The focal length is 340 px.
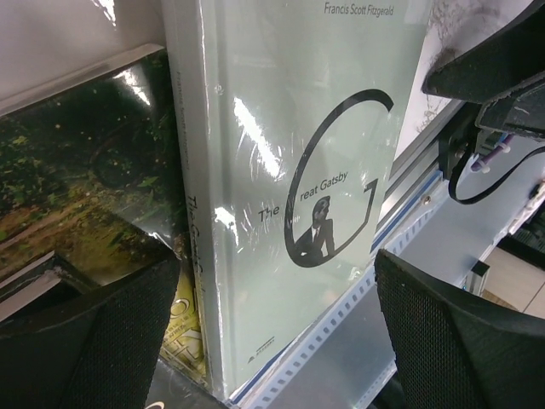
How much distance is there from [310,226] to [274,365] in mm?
180

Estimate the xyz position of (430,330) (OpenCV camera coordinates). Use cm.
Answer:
(4.2, 3.5, 9.2)

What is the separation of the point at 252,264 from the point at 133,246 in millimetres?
52

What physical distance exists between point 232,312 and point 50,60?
0.398ft

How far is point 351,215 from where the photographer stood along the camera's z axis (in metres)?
0.210

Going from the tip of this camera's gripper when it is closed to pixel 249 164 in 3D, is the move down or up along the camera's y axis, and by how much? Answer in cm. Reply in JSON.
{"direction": "up", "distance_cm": 3.4}

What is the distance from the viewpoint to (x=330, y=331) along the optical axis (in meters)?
0.350

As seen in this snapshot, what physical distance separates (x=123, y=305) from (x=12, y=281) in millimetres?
38

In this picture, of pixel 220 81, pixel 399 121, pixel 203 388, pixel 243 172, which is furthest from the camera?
pixel 399 121

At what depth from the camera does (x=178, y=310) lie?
0.166 meters

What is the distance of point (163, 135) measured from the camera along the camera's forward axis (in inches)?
4.66

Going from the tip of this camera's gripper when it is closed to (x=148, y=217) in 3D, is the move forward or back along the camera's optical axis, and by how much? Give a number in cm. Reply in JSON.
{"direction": "back", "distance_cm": 2.0}

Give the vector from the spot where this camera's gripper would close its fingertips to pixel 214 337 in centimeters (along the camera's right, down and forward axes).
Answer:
(-3.0, 4.7, 1.6)

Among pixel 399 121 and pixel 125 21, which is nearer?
pixel 125 21

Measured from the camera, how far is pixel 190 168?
119 millimetres

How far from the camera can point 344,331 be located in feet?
1.239

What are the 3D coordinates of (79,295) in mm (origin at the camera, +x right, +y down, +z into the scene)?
(-53, 24, 88)

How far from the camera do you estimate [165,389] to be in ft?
0.527

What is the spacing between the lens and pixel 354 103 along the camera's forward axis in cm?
16.0

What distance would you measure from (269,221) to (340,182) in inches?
2.12

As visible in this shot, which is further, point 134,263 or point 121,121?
point 134,263

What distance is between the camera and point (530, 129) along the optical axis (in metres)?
0.161

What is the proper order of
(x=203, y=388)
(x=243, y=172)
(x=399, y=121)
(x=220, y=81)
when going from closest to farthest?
(x=220, y=81), (x=243, y=172), (x=203, y=388), (x=399, y=121)

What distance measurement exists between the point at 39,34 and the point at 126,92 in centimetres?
2.7

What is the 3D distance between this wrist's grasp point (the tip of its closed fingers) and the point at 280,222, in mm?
13

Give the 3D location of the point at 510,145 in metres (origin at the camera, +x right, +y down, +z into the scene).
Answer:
(0.313, -0.081, 0.443)

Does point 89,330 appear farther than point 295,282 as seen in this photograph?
No
